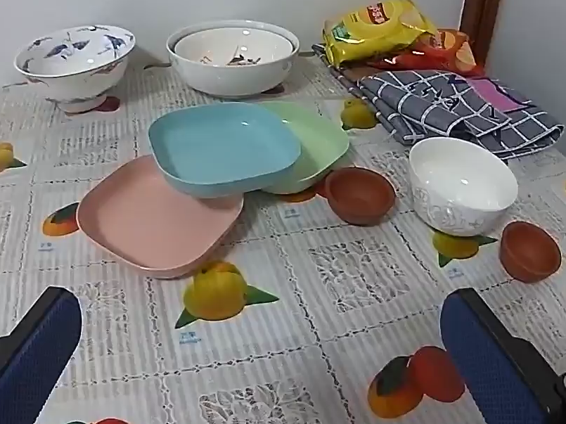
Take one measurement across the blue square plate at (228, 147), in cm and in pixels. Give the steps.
True span ≈ 14.3 cm
Edges: (155, 160), (295, 136)
Apparent span = √((295 - 155)² + (160 - 136)²) = 142 px
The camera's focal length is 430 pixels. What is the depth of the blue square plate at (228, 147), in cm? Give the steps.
Depth = focal length × true span / apparent span = 430 × 14.3 / 142 = 43.3 cm
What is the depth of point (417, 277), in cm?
36.9
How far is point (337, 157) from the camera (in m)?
0.484
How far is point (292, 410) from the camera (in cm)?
27.1
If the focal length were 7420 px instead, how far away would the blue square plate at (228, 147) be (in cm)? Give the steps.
Depth = focal length × true span / apparent span = 7420 × 14.3 / 142 = 747.2 cm
